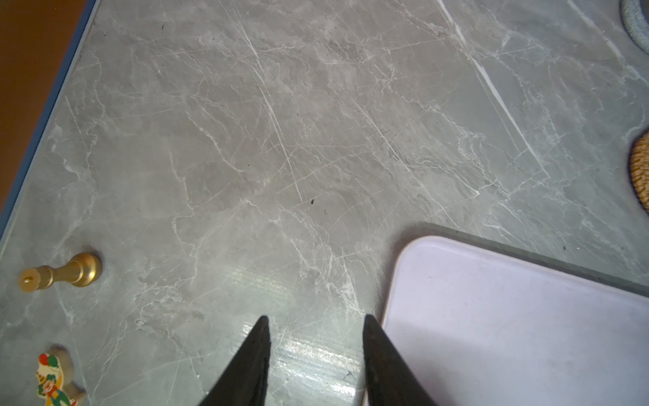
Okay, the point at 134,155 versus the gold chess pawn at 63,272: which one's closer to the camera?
The gold chess pawn at 63,272
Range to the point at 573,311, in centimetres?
20.1 centimetres
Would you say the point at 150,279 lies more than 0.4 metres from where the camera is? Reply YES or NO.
NO
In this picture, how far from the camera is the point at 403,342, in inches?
8.0 inches
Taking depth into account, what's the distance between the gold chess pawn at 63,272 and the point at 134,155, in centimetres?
11.2 centimetres
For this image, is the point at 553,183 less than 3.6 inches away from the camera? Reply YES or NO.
NO
